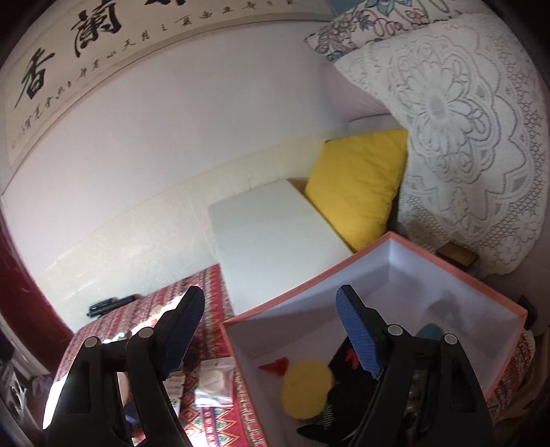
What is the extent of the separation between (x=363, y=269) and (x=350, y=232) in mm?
172

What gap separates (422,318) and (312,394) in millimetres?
233

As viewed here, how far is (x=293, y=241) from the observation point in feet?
1.926

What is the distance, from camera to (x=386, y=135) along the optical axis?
0.506 metres

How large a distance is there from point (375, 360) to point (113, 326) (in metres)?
0.840

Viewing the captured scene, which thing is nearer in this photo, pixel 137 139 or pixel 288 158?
pixel 137 139

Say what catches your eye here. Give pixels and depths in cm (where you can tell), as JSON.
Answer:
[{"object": "pink box", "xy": [388, 254], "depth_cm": 41.5}, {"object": "clear packet", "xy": [213, 382]}]

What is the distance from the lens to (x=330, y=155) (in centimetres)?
68.4

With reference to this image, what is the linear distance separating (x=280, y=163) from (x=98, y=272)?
2.594 ft

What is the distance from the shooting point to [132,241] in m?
0.713

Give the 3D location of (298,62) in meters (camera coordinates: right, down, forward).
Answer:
(0.087, -0.630, 0.656)

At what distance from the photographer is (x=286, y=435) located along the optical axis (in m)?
0.239

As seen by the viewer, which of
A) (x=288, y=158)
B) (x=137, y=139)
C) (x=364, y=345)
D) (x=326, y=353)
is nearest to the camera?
(x=364, y=345)

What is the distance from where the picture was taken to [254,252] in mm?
584

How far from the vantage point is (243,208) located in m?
0.724

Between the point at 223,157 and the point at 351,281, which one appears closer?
the point at 351,281

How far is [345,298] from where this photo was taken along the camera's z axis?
91mm

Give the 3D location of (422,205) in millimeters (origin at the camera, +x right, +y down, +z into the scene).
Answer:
(367, -86, 494)
